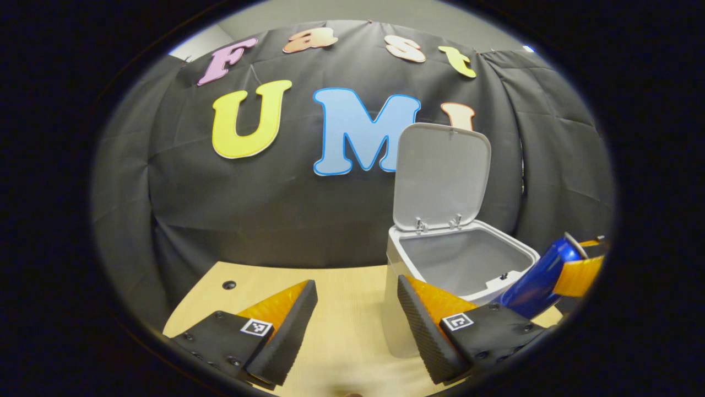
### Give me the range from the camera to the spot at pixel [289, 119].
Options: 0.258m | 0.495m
0.495m

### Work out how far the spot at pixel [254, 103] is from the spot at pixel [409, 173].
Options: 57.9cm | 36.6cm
57.9cm

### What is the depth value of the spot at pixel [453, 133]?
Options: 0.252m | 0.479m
0.252m

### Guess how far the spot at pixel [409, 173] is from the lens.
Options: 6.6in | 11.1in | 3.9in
11.1in

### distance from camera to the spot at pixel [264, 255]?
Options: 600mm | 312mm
600mm

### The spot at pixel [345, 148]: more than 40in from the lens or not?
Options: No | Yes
No

